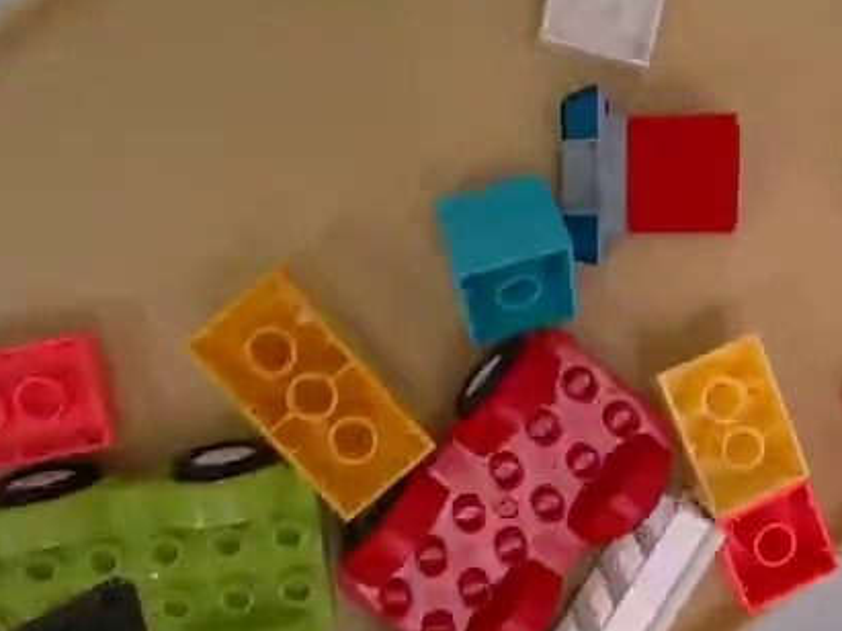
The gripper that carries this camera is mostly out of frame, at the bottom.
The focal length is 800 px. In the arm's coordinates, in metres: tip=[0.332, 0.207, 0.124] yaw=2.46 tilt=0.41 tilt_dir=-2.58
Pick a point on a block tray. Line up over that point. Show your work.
Block tray: pixel (87, 160)
Where the gripper would land: (474, 425)
Offset right in the image ~ -0.107 m
Offset up in the image ~ 0.074 m
Image right, in the arm's axes = (cos(yaw), sin(yaw)) = (cos(2.46), sin(2.46)) = (-0.777, 0.630)
Image up, in the arm's axes = (-sin(yaw), cos(yaw)) = (-0.630, -0.777)
Move = offset right * image right + offset up * image up = -0.107 * (-0.777, 0.630) + 0.074 * (-0.630, -0.777) = (0.037, -0.125) m
Target = tip + move = (0.332, 0.207) + (0.037, -0.125) = (0.369, 0.082) m
Length of the move = sqrt(0.037**2 + (-0.125)**2) = 0.130 m
Lined up to begin with (within 0.02 m)? 0.130 >= 0.02, so no
